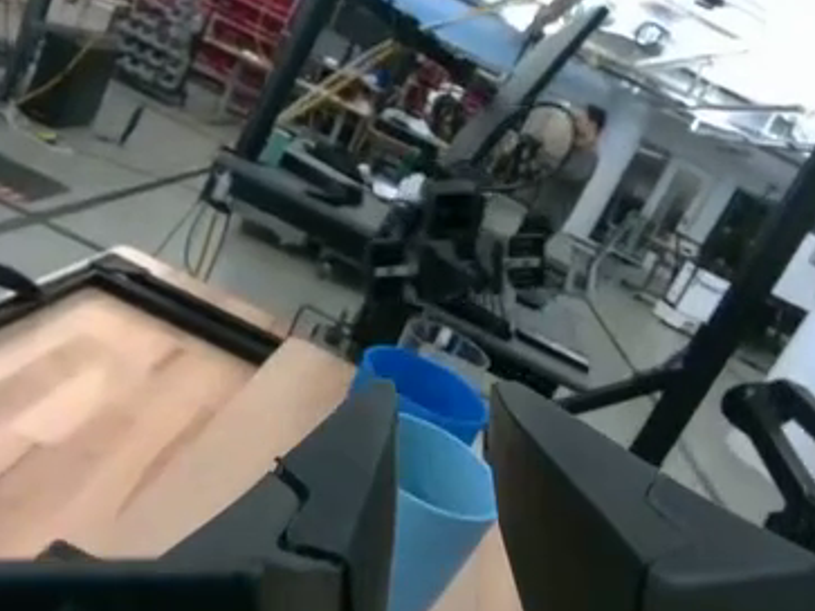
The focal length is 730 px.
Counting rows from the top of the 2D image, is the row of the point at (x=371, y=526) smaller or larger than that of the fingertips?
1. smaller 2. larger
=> 2. larger
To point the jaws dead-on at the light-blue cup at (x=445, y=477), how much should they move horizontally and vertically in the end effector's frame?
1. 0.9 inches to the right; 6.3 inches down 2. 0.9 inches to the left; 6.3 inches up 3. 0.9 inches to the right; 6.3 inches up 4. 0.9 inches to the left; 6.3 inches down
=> 1. 0.9 inches to the right; 6.3 inches down
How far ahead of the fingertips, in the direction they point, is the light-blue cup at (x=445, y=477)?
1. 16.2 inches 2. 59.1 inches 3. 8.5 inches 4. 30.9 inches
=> 3. 8.5 inches
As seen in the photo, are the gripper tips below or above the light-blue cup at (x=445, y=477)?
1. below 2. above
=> 2. above
